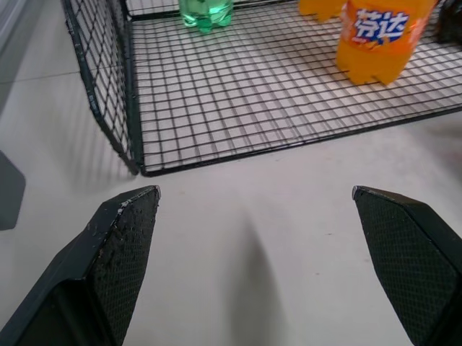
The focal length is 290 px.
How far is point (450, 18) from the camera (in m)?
0.27
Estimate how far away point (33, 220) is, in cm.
16.9
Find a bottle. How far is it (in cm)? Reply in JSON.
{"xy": [201, 14], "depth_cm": 30.1}
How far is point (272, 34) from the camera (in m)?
0.33
